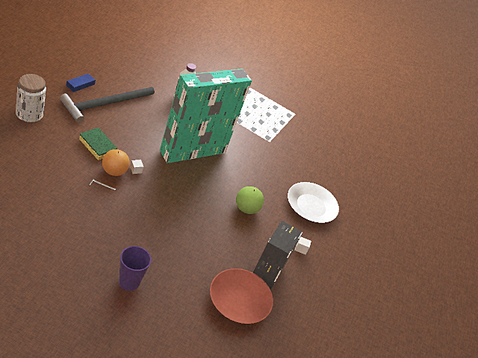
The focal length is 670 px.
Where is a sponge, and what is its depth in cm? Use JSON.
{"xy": [96, 142], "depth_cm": 195.6}
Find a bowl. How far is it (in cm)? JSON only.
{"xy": [241, 295], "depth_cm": 174.1}
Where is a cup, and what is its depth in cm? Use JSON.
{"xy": [133, 261], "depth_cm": 166.3}
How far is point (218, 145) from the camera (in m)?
2.075
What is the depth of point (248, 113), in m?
2.298
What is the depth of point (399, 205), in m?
2.182
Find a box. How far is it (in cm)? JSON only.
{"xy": [277, 253], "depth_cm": 169.8}
